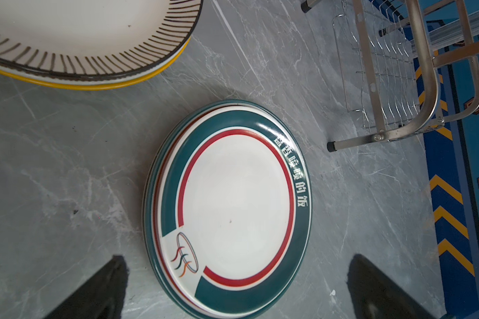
* **the plate located at [228, 195] z distance from camera:** 22.5 centimetres
* **the plate located at [228, 195] horizontal offset from tool tip:** left by 1.2 centimetres
